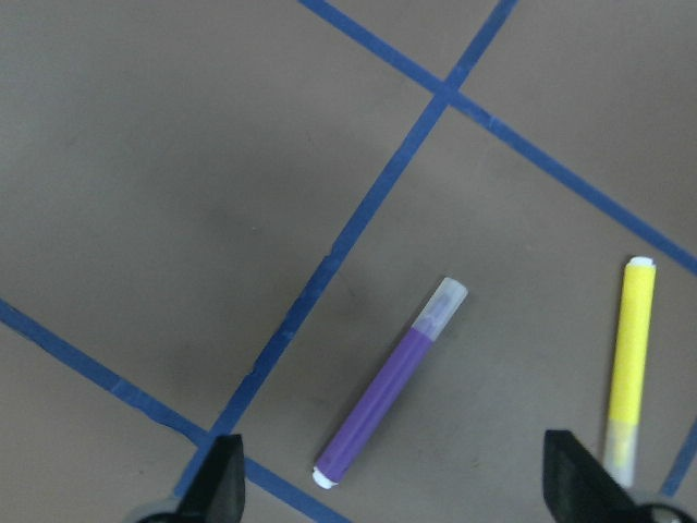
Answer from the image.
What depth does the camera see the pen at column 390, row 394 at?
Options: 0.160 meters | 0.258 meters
0.258 meters
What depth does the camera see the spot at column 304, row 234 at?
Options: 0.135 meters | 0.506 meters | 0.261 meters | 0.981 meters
0.261 meters
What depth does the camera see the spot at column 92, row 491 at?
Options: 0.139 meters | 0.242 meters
0.242 meters
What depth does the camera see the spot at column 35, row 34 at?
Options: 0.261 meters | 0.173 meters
0.261 meters
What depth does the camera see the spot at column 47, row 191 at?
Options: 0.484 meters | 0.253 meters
0.253 meters
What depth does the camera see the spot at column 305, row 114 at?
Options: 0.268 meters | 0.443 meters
0.268 meters
